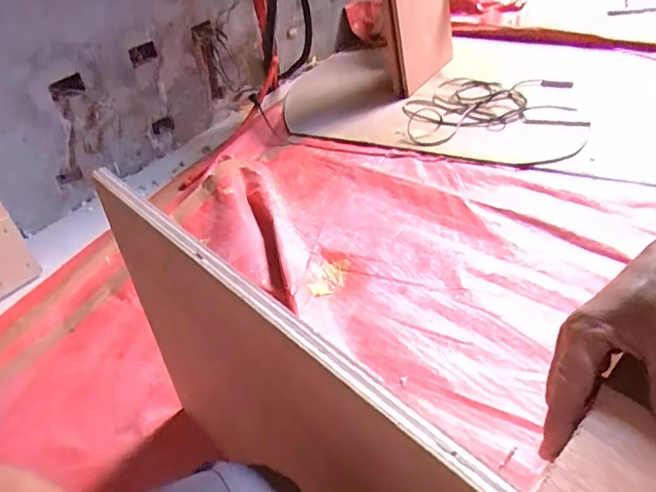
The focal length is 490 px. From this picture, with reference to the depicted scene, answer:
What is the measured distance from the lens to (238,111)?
67.88 inches

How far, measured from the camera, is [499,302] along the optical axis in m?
1.007

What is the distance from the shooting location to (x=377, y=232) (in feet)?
3.894

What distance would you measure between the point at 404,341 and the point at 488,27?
185.4 centimetres

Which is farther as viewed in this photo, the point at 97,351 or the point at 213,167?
the point at 213,167

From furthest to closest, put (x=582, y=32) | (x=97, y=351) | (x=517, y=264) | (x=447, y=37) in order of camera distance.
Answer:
(x=582, y=32), (x=447, y=37), (x=517, y=264), (x=97, y=351)

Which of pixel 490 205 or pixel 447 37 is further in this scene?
pixel 447 37

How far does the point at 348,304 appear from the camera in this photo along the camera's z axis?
1007mm

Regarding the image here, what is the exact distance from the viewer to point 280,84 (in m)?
1.874

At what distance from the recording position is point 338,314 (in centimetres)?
98.1

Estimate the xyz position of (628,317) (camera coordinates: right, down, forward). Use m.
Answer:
(0.198, 0.047, 0.321)

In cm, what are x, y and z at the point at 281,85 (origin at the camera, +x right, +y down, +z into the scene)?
(-17.8, -61.7, 187.5)

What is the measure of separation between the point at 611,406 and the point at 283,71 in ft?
5.908

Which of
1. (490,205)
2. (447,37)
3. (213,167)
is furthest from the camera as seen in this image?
(447,37)

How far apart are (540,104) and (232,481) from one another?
5.213 ft

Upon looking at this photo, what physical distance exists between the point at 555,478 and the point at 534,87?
1.664 meters

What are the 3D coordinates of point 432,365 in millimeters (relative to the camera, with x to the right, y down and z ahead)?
(190, 216, 885)

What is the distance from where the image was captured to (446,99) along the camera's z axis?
66.36 inches

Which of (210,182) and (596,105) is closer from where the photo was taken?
(210,182)

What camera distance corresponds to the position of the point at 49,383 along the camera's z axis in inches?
34.75

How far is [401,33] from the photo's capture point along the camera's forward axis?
5.639 ft

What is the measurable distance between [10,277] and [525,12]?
2284mm

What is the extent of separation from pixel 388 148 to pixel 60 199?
0.933m
